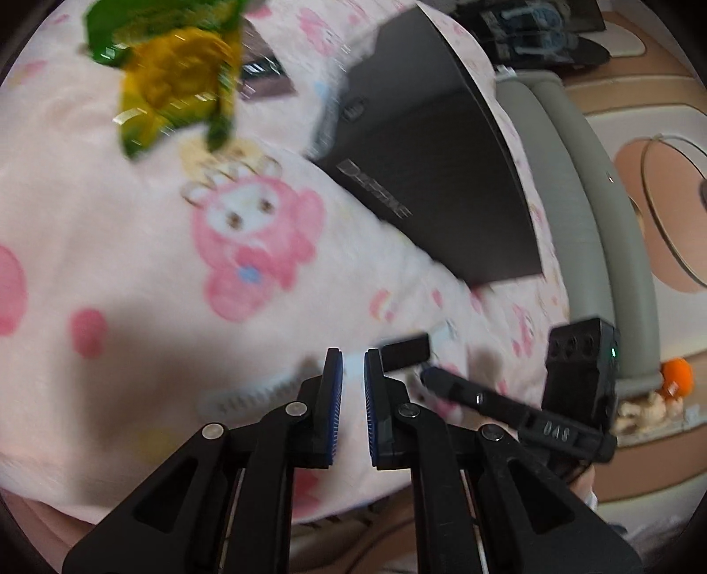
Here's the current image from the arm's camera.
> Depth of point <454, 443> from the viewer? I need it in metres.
0.067 m
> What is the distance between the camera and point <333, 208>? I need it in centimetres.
16.4 cm
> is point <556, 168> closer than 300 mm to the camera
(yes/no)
no
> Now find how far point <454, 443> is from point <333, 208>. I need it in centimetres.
14.3 cm
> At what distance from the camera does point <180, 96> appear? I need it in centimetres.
8.8 cm
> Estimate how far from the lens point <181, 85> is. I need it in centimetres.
8.5 cm
